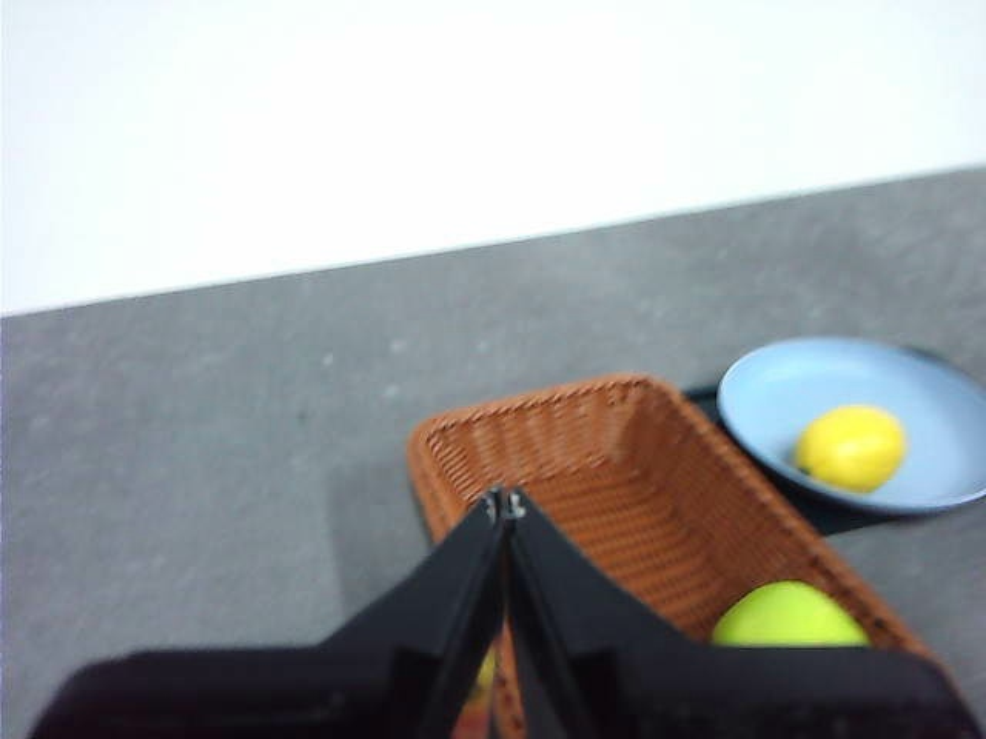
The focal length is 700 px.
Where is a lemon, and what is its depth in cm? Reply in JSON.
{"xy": [849, 445], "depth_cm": 46.4}
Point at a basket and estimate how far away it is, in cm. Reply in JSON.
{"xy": [601, 462], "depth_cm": 50.6}
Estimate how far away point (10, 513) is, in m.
0.49
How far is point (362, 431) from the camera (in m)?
0.55
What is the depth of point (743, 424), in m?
0.54
